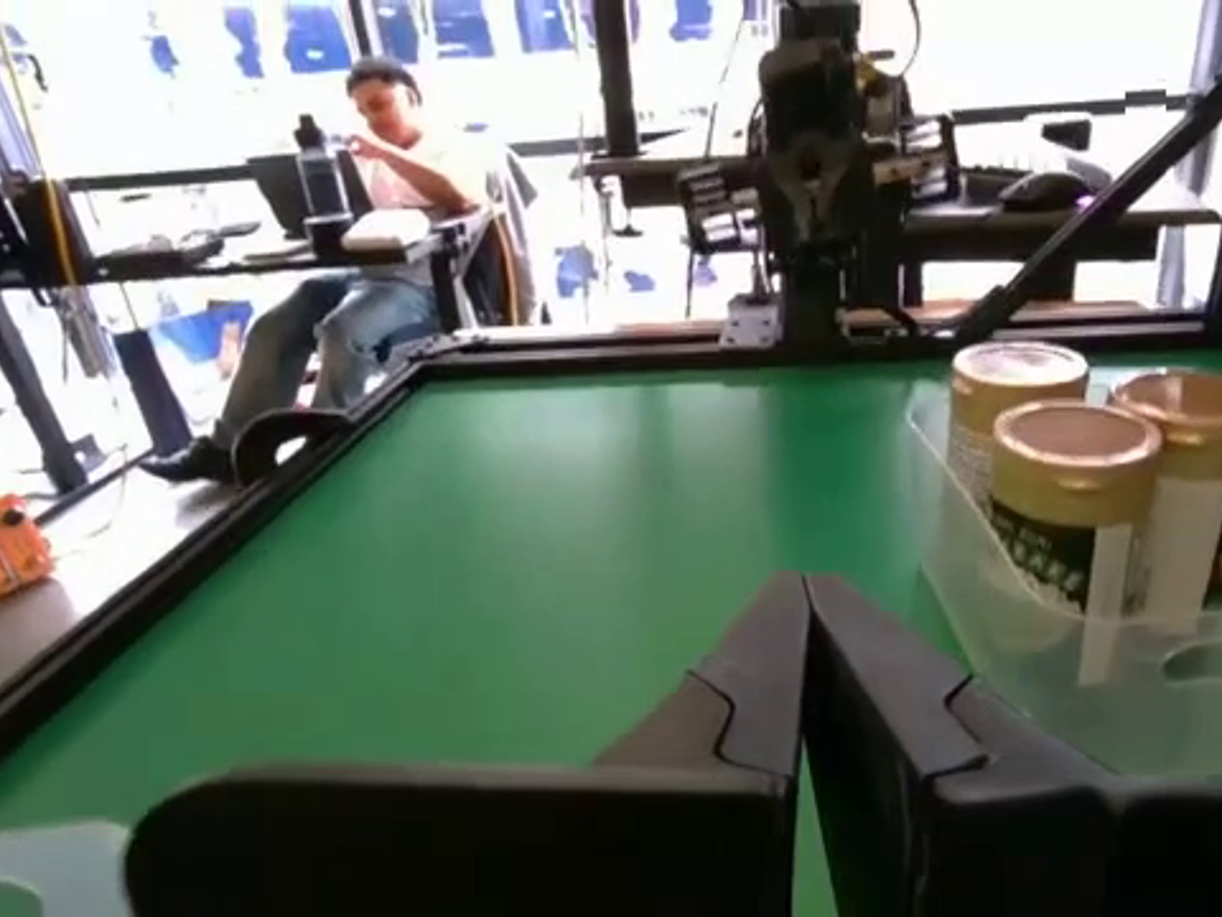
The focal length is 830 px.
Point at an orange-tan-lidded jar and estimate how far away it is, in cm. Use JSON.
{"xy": [1004, 373], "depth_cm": 35.2}
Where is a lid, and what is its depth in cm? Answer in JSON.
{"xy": [1078, 449], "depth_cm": 29.1}
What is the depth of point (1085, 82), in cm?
275.2
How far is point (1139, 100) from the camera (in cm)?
271.5
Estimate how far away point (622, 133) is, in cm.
111.2
